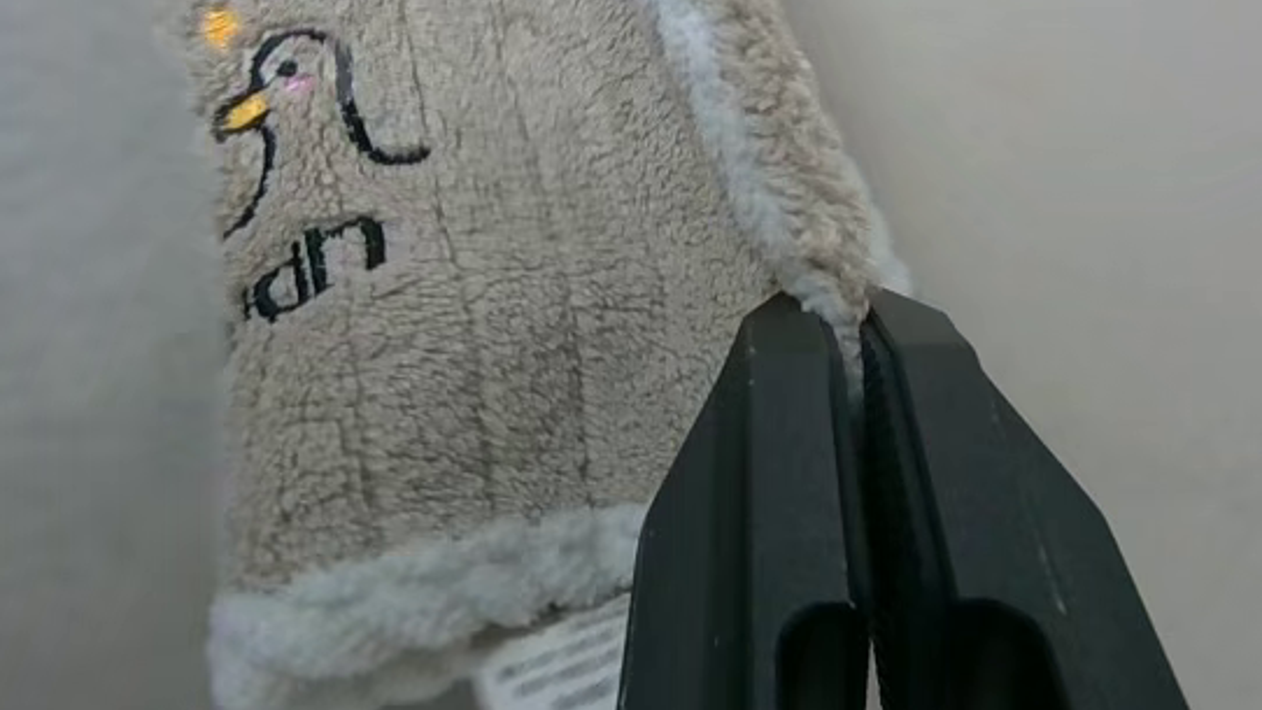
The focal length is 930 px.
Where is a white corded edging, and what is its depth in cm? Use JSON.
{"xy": [369, 634], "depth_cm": 9.1}
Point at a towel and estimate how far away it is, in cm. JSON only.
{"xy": [520, 138], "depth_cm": 11.7}
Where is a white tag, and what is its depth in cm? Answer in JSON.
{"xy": [566, 699], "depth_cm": 9.5}
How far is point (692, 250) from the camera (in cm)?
10.8
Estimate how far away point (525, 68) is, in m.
0.121
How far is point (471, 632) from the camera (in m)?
0.093
